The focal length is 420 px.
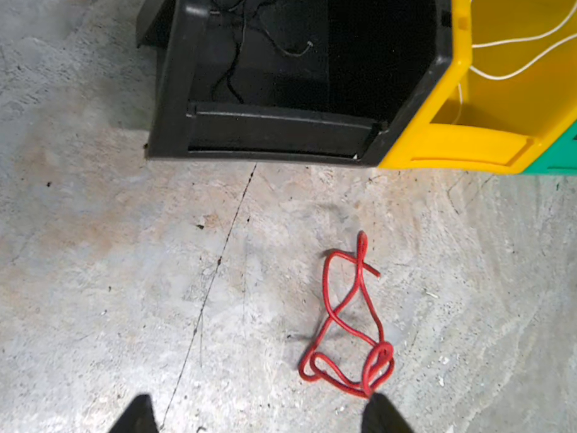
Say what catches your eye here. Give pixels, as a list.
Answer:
- loose red cable (349, 324)

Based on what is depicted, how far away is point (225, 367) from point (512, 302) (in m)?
0.228

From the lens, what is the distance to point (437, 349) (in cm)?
29.5

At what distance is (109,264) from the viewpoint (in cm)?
18.7

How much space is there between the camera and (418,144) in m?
0.222

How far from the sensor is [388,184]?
271 mm

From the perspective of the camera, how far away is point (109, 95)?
0.183 meters

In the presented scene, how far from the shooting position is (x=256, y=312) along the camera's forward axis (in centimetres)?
22.5

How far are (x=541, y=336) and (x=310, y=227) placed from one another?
228 mm

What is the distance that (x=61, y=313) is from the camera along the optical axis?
7.01 inches

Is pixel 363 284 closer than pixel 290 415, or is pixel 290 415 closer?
pixel 290 415

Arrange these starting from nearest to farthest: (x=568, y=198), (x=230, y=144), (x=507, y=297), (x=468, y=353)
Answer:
(x=230, y=144)
(x=468, y=353)
(x=507, y=297)
(x=568, y=198)

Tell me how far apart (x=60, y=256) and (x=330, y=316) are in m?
0.142

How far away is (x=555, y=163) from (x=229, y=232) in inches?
9.14

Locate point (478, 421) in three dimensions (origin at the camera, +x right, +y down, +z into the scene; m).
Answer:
(0.128, 0.129, 0.317)

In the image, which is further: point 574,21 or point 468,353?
point 468,353

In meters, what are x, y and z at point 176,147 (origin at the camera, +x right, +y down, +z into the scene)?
(-0.045, -0.026, 0.164)

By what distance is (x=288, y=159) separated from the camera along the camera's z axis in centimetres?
19.7
